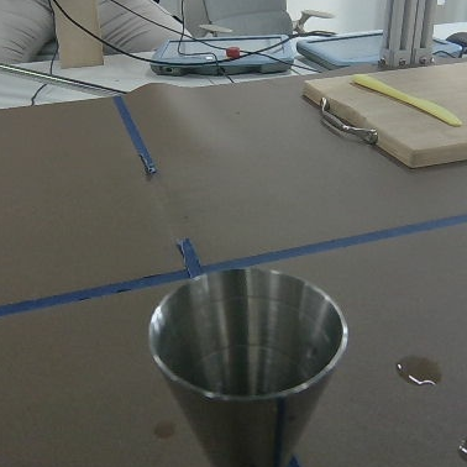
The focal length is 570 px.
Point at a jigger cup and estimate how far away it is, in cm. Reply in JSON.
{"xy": [247, 342], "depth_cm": 16.2}
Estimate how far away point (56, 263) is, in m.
0.376
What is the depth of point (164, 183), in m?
0.481
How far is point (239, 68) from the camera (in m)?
1.162
